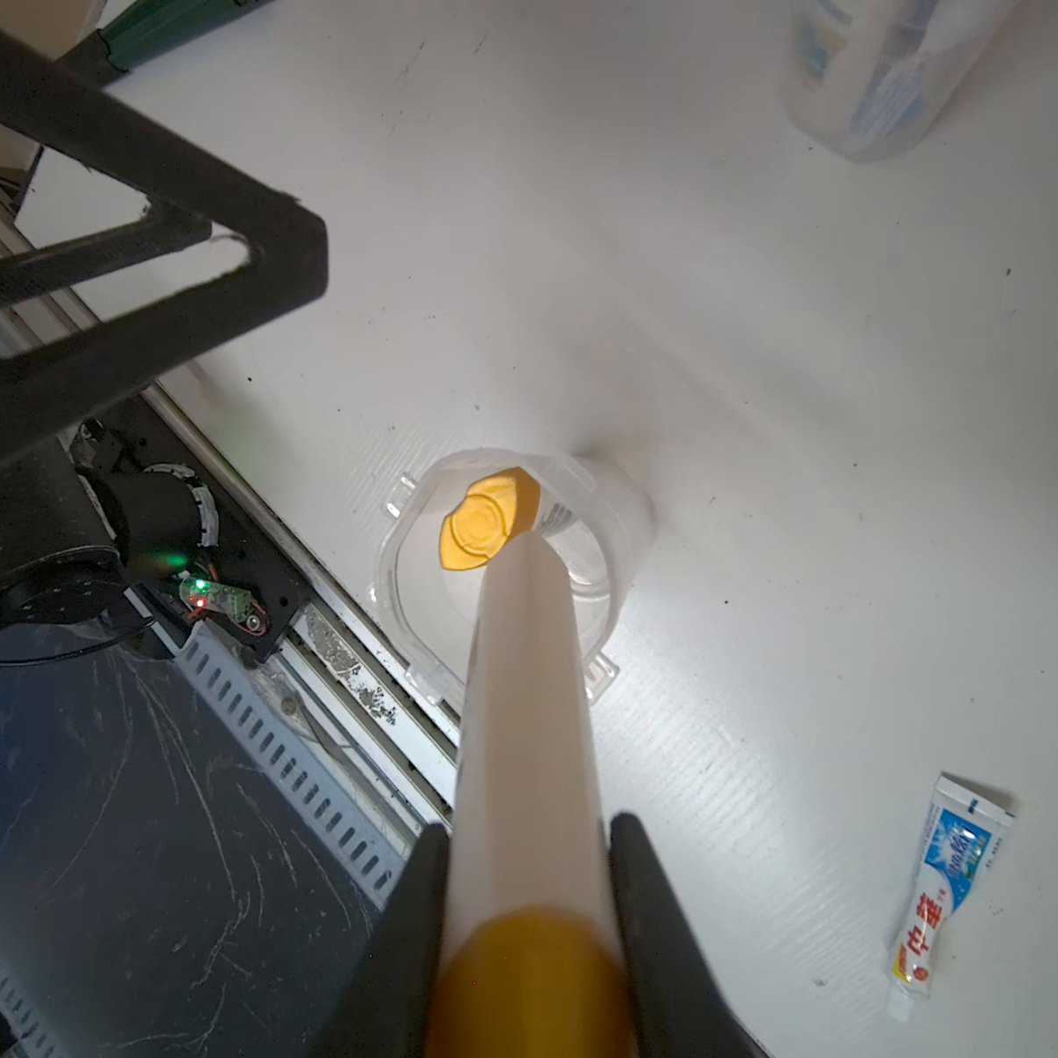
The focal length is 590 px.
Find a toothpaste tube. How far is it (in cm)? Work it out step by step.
Location: (967, 828)
Edges: (891, 973), (978, 796)
Size in the image = sqrt((978 - 891)^2 + (973 - 796)^2) = 197 px
Actual size ≈ 9.3 cm
Depth = focal length * actual size / size in the image = 590 * 9.3 / 197 = 27.9 cm
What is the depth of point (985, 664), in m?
0.265
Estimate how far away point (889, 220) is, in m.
0.261
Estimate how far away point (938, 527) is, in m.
0.266
